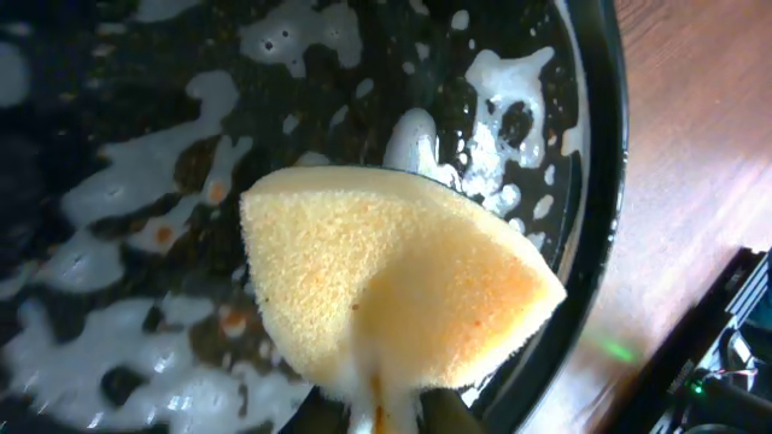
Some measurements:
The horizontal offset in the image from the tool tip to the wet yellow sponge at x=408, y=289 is 0.2 inches to the right.
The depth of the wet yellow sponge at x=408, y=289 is 3.2 inches.
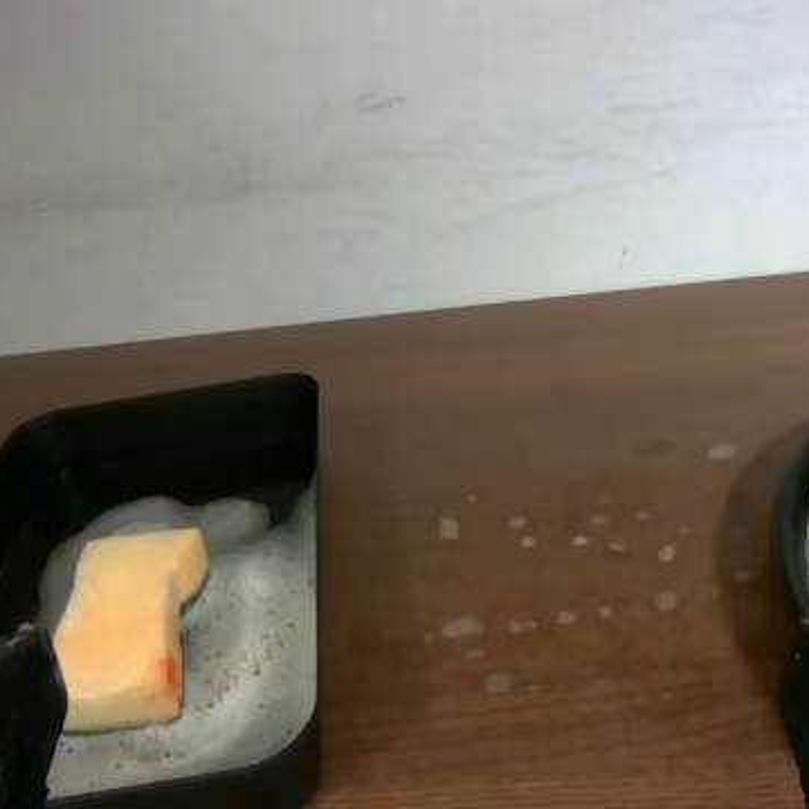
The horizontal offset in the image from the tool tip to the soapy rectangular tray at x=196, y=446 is 5.6 inches to the left.
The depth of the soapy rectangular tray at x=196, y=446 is 17.7 inches.
